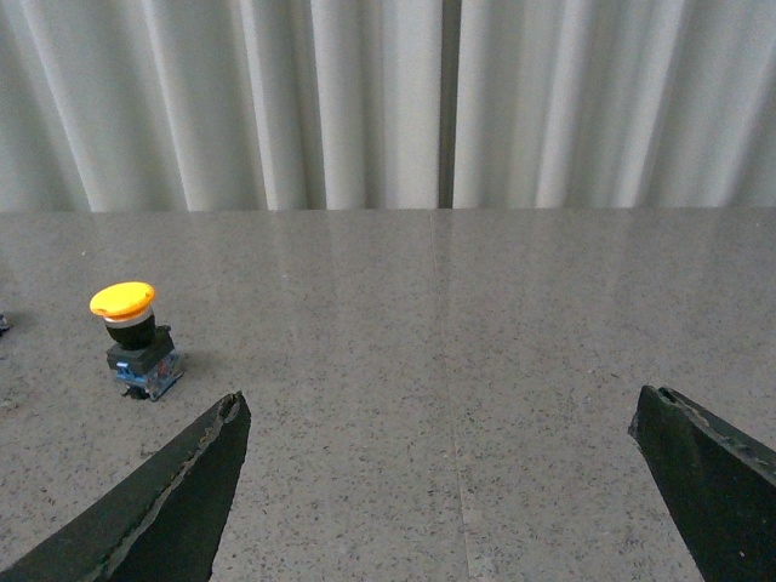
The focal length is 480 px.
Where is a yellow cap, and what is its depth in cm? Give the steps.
Location: (119, 302)
Edges: (91, 300), (150, 300)
Span in the image = 150 - 91 = 59 px
Actual span ~ 3.7 cm
Depth = focal length * actual span / span in the image = 480 * 3.7 / 59 = 30.1 cm
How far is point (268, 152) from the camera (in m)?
0.650
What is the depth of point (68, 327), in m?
0.424
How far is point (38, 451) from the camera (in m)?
0.302
